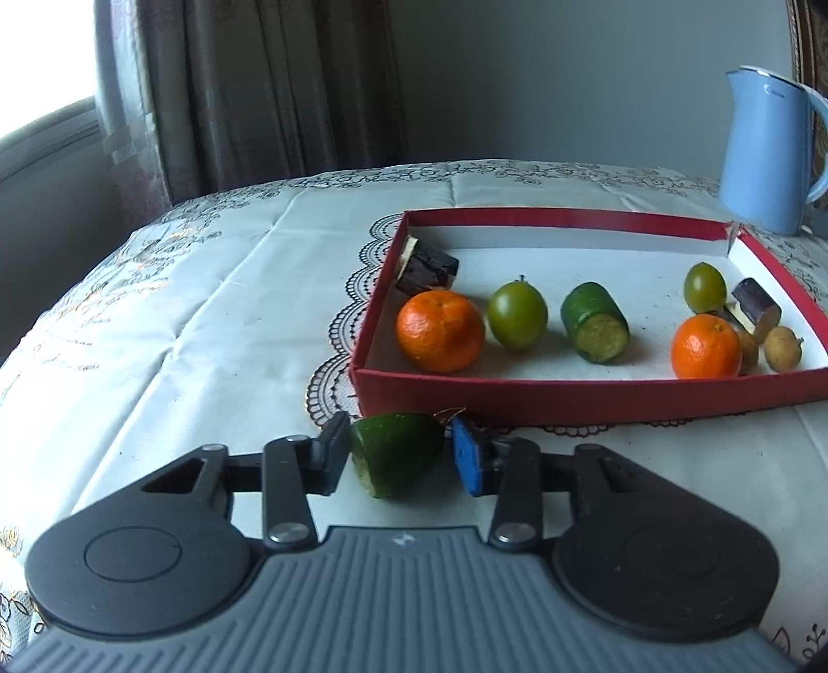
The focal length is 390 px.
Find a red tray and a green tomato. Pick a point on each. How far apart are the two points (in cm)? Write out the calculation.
Red tray: at (639, 255), depth: about 27.5 cm
Green tomato: at (516, 311), depth: about 19.1 cm
Gap in the image plane: about 15.0 cm
Depth gap = 27.5 - 19.1 = 8.4 cm
Straight-line distance = sqrt(gap in the image plane^2 + depth gap^2) = sqrt(15.0^2 + 8.4^2) = 17.2 cm
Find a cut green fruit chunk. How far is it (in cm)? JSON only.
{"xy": [596, 325], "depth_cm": 17.9}
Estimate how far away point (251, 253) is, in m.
0.351
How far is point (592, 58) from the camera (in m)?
0.801
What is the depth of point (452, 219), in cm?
30.0
